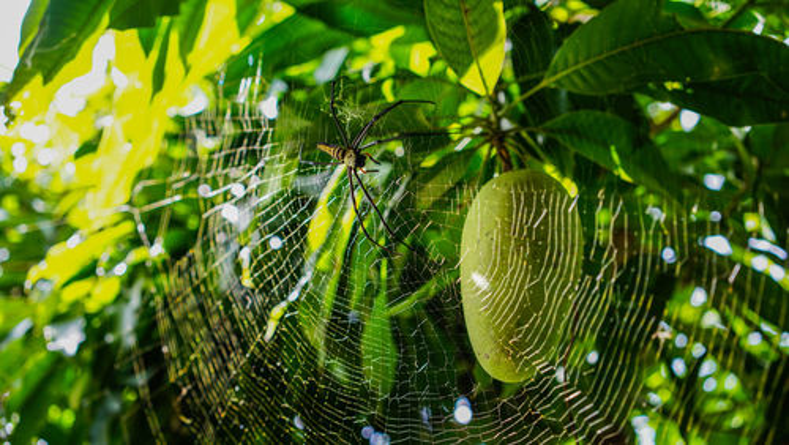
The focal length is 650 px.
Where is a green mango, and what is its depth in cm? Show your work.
Pixel: (519, 272)
Edge pixels: (510, 381), (527, 171)
Apparent size = √((527 − 510)² + (381 − 171)²) = 211 px
True size ≈ 10.8 cm
Distance from the camera = focal length × true size / apparent size = 650 × 10.8 / 211 = 33.3 cm
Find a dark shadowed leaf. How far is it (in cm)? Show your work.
Pixel: (611, 145)
Edge pixels: (557, 117), (674, 188)
Apparent size = √((674 − 557)² + (188 − 117)²) = 137 px
True size ≈ 8.3 cm
Distance from the camera = focal length × true size / apparent size = 650 × 8.3 / 137 = 39.4 cm
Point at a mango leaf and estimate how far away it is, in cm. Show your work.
Pixel: (379, 344)
Edge pixels: (379, 398), (382, 262)
Apparent size = √((382 − 379)² + (398 − 262)²) = 136 px
True size ≈ 9.3 cm
Distance from the camera = focal length × true size / apparent size = 650 × 9.3 / 136 = 44.4 cm
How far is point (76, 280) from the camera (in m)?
0.502
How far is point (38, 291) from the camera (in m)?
0.499
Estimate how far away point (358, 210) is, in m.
0.455
